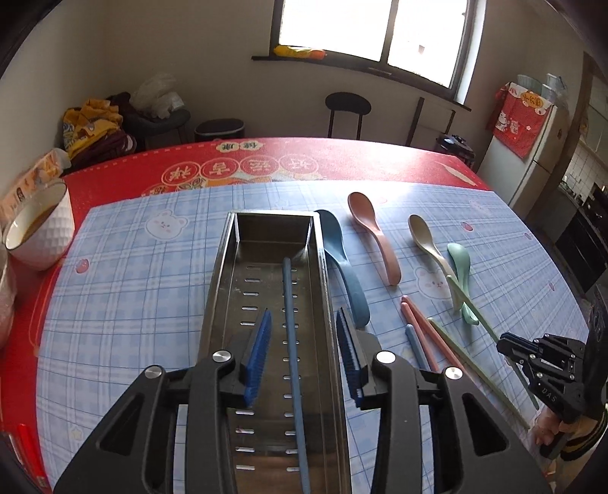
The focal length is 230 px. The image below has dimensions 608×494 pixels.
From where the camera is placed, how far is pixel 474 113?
1.215 meters

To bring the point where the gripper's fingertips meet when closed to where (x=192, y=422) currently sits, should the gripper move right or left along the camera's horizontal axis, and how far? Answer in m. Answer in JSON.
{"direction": "left", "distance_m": 0.028}

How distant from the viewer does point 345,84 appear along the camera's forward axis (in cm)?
100.9

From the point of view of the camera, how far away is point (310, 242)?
0.817 feet

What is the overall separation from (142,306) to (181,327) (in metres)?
0.053

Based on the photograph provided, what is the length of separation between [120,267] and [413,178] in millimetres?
540

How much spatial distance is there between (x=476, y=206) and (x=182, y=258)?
574 millimetres

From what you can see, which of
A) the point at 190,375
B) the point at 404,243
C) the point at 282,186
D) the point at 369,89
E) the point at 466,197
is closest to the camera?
the point at 190,375

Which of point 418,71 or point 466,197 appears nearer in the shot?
point 466,197

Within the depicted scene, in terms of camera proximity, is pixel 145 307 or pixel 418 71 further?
pixel 418 71

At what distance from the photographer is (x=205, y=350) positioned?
0.139 m

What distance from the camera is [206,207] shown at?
30.2cm

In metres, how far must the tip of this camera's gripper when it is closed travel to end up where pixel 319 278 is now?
0.069

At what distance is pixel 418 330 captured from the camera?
203 millimetres

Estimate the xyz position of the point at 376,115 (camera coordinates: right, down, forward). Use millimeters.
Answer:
(449, -825, 1181)

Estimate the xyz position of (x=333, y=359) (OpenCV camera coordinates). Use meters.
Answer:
(0.022, 0.072, 0.147)

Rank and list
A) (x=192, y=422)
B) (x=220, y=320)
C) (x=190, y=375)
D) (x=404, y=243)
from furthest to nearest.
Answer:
(x=404, y=243)
(x=220, y=320)
(x=190, y=375)
(x=192, y=422)

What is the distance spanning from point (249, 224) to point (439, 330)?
0.234m

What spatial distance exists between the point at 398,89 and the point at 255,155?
1.225 m

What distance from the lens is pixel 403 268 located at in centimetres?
26.5

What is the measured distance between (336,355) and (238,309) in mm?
103

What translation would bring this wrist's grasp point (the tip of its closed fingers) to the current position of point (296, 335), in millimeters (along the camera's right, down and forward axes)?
(-4, 38, 66)

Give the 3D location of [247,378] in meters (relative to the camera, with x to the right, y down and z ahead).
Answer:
(-0.018, 0.042, 0.068)

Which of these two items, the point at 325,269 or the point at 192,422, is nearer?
the point at 192,422

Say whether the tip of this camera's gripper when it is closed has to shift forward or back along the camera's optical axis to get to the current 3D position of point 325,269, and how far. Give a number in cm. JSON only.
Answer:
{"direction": "forward", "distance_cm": 6.8}

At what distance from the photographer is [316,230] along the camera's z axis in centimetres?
23.1

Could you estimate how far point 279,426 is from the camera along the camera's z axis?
5.57 inches
